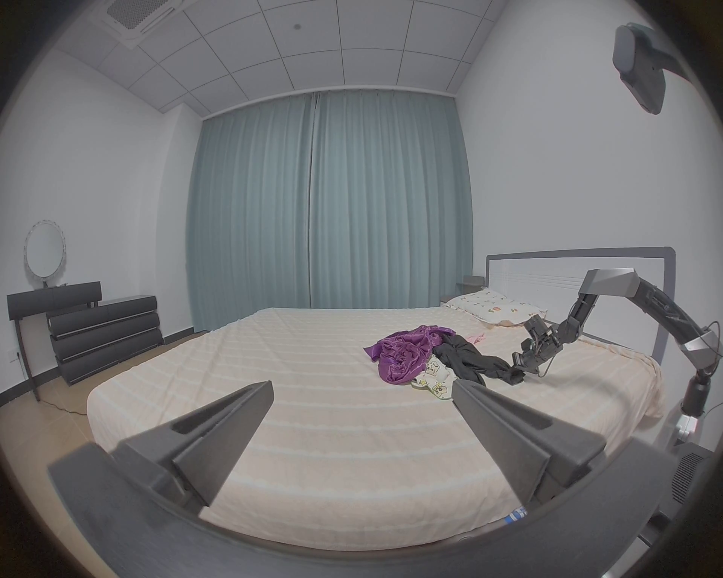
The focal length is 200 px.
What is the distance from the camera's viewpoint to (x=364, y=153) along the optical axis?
1794 millimetres

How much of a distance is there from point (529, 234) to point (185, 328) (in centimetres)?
356.5

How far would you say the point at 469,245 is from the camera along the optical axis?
1892mm

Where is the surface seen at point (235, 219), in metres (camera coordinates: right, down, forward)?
(-1.386, -0.763, 1.874)

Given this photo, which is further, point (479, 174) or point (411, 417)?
point (479, 174)

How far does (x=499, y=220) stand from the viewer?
4.635ft

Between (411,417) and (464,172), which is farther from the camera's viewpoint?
(464,172)

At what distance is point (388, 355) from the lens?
0.651 meters

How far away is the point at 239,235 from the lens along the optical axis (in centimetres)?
189.5

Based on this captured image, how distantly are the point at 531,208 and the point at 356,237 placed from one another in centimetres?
150.0

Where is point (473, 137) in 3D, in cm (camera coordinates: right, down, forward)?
(118.7, -159.1, 154.5)

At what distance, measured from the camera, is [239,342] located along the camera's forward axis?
823mm

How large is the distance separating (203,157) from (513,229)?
345.4cm

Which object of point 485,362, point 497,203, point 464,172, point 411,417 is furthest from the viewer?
point 464,172

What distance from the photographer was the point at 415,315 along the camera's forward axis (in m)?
1.364

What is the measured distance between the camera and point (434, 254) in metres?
1.917

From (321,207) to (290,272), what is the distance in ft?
2.376

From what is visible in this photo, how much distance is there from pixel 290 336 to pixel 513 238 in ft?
5.590

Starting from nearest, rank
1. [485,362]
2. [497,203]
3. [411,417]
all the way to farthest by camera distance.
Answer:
[411,417]
[485,362]
[497,203]

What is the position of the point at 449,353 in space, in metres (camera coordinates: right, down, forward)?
(0.293, 0.212, 0.592)

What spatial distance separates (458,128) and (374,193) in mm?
1355

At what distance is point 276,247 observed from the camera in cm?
190.7

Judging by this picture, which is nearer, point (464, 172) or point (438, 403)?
point (438, 403)
